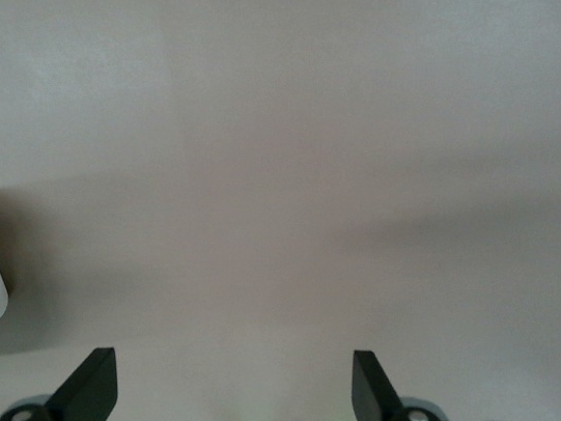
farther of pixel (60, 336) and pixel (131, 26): Pixel (60, 336).
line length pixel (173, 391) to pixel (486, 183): 0.565 metres.
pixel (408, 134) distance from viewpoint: 0.527 metres.
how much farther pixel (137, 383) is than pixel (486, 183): 0.085 metres.
